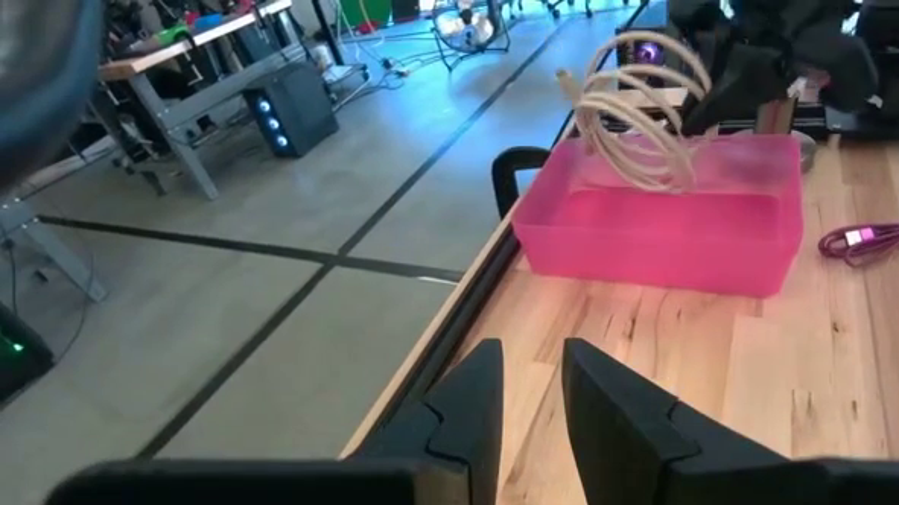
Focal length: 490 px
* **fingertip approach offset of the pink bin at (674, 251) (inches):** 12.5
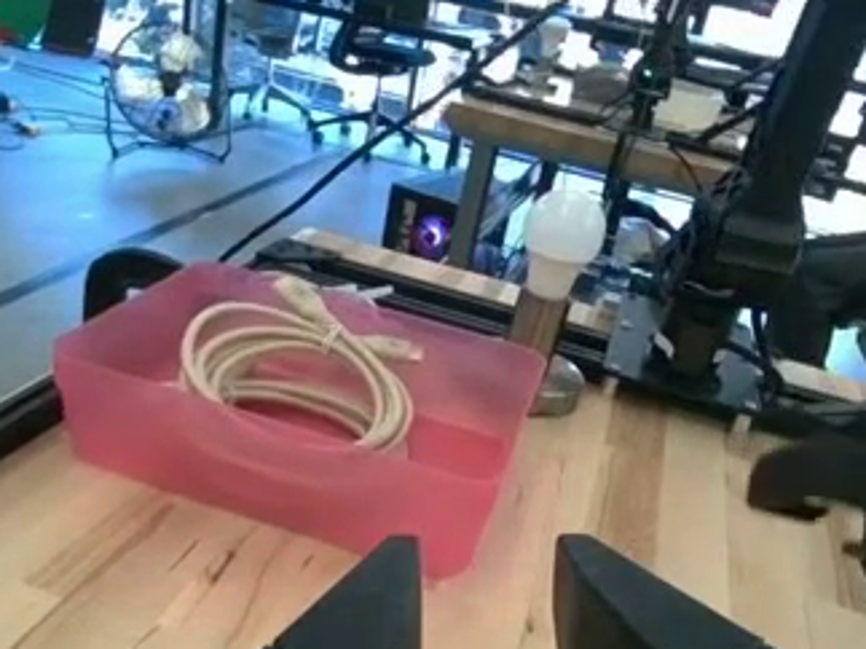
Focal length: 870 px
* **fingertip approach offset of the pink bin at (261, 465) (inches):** 13.0
